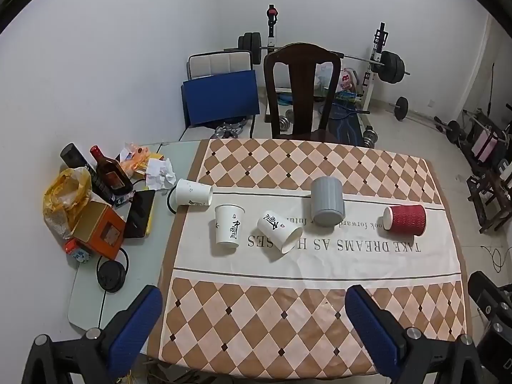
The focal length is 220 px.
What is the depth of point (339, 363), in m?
0.384
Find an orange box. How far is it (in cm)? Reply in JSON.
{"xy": [99, 229], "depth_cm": 46.1}
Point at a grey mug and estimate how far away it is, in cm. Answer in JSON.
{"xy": [327, 201], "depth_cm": 50.0}
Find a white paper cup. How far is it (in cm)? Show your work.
Location: (229, 225)
Edges: (223, 245), (230, 204)
Size in pixels = √((230 − 223)² + (245 − 204)²) = 42 px
True size ≈ 9.9 cm
Distance = focal length × true size ÷ size in pixels = 220 × 9.9 ÷ 42 = 51.9 cm
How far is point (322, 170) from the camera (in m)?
0.651
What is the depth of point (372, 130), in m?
1.851
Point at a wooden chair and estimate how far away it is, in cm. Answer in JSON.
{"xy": [301, 90], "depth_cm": 101.9}
